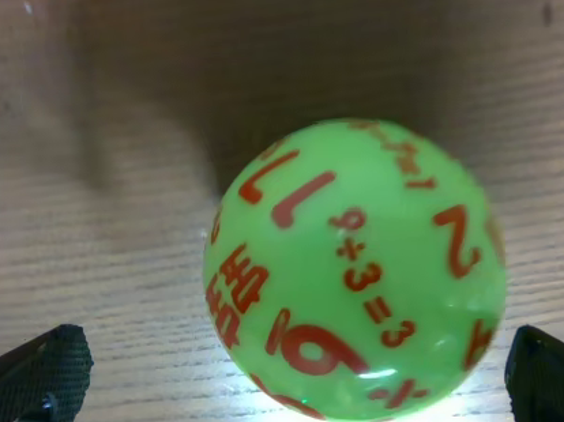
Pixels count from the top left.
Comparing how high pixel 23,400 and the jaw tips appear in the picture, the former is lower.
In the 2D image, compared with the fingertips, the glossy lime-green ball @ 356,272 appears higher.
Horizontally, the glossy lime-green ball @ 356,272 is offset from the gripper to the right.
